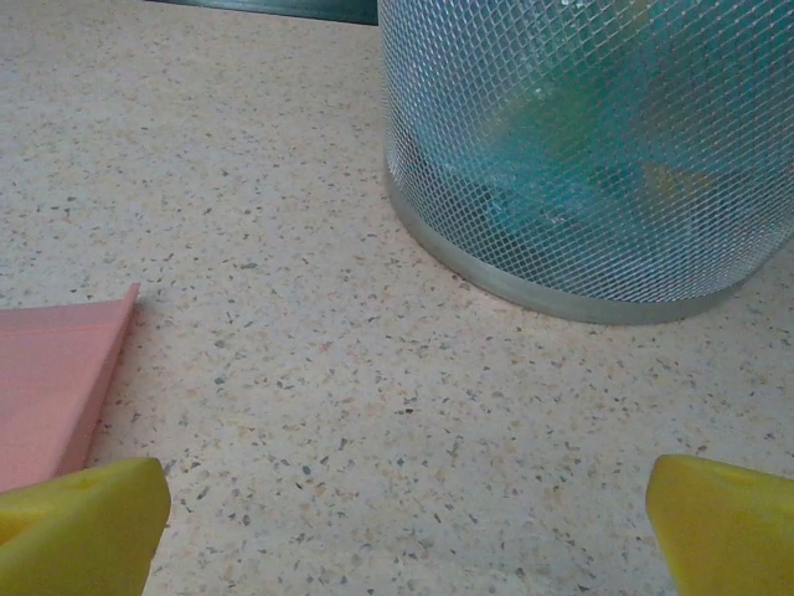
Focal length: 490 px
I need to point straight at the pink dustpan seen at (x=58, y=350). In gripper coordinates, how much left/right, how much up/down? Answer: Left by 13.9 centimetres and down by 3.1 centimetres
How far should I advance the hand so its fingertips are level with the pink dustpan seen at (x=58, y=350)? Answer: 9.6 centimetres
